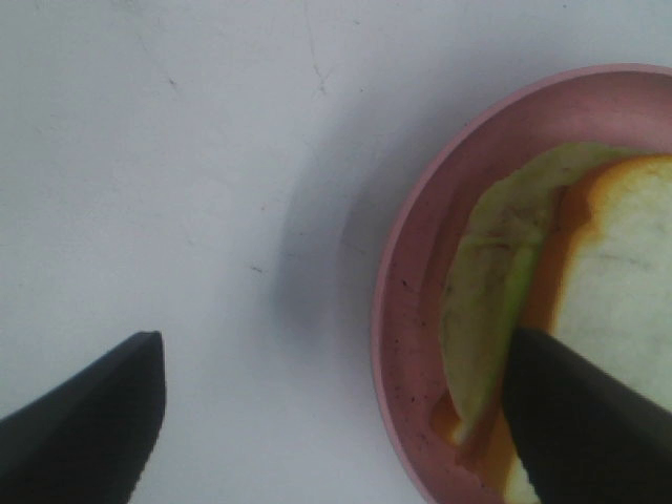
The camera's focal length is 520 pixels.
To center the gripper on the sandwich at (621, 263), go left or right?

right

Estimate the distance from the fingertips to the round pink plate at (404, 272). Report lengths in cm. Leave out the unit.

10.7

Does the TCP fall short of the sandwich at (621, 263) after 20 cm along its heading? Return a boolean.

false

